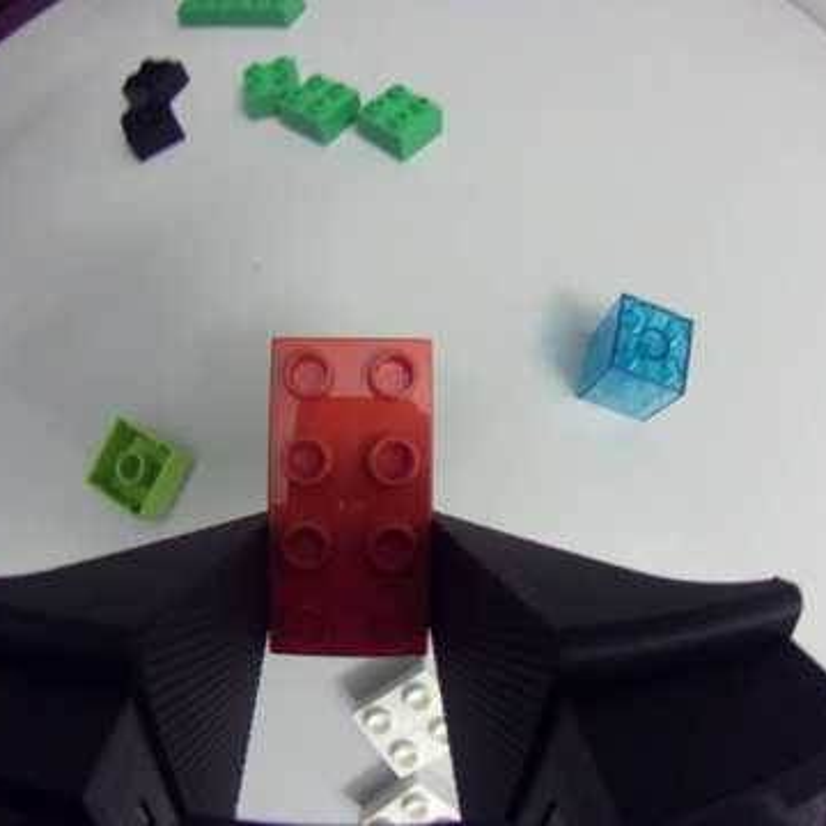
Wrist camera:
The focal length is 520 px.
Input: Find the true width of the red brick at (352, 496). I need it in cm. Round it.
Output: Around 3 cm, I'd say.
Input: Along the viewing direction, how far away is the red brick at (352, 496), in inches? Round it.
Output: The red brick at (352, 496) sits about 4 in away.
